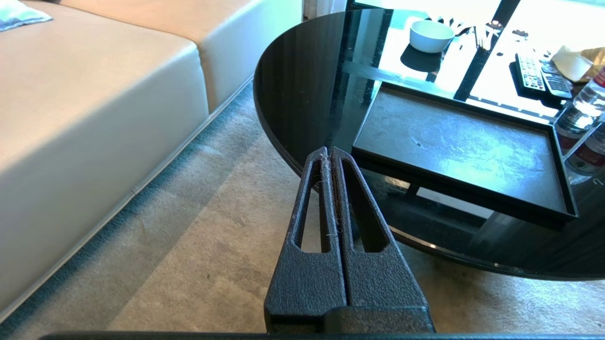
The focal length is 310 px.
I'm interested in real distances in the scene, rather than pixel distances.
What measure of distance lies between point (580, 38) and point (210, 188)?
1.341 metres

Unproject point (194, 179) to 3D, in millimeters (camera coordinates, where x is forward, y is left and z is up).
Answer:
(1080, 371, -6)

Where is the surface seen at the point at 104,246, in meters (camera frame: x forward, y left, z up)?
(0.887, 0.563, -0.195)

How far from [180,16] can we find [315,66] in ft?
1.767

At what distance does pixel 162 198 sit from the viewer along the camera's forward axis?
1016mm

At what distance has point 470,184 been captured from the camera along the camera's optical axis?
49.6 centimetres

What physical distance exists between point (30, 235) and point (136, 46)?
1.702 feet

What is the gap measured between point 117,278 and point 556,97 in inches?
46.52

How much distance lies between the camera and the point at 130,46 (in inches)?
32.16

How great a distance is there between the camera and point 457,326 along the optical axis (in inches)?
30.93

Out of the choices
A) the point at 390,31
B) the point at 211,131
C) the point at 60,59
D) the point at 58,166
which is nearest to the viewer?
the point at 58,166

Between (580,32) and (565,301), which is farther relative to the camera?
(580,32)

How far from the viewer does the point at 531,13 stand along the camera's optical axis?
1.162m

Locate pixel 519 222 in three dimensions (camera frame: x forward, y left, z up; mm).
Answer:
(470, -334, -68)

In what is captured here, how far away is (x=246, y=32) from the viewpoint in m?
1.122

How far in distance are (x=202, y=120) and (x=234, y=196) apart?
11.31 inches

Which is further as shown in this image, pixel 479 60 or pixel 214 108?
pixel 214 108

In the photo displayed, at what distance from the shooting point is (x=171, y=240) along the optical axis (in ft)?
2.990

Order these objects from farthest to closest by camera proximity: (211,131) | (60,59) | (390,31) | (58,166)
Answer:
1. (211,131)
2. (390,31)
3. (60,59)
4. (58,166)

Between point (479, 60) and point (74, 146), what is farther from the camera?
point (479, 60)

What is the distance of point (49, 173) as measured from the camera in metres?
0.587

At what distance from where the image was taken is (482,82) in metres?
0.757

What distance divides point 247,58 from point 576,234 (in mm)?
1114
